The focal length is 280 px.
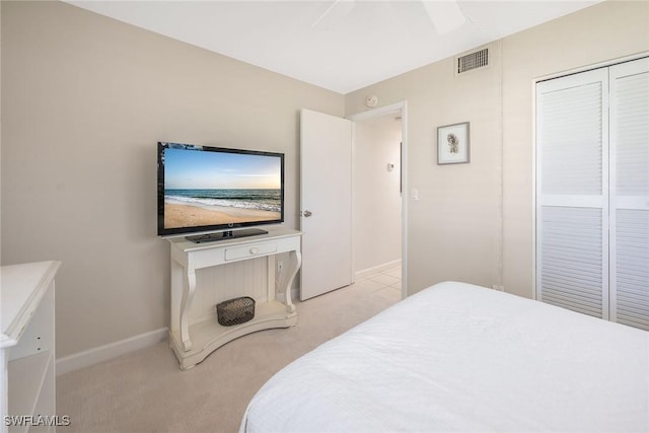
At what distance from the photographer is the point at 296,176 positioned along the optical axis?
307 cm

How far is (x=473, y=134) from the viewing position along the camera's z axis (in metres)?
2.45

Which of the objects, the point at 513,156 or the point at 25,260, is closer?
the point at 25,260

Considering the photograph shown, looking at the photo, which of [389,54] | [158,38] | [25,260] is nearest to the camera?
[25,260]

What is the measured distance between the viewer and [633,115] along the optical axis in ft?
5.75

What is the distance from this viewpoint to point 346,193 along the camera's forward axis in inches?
133

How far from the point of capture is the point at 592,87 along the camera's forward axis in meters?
1.89

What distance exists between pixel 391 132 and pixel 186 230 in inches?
127

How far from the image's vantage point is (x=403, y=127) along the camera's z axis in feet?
9.65

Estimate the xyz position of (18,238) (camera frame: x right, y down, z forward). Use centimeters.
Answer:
(-185, 13, 169)

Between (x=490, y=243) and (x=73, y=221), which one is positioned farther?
(x=490, y=243)

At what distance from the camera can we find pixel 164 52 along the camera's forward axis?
2.16 m

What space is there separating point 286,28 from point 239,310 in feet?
7.33

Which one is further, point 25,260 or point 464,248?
point 464,248

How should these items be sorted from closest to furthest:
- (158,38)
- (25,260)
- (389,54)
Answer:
(25,260) < (158,38) < (389,54)

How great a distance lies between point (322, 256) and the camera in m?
3.19

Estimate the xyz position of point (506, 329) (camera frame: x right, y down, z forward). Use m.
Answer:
(0.69, 0.43, 1.06)

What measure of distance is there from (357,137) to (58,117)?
2867 mm

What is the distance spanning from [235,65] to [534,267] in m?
3.04

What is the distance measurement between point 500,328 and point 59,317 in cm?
253

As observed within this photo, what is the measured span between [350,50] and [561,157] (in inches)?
72.9

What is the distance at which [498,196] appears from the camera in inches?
91.3

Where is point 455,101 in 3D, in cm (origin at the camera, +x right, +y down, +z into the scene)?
(119, -104, 254)
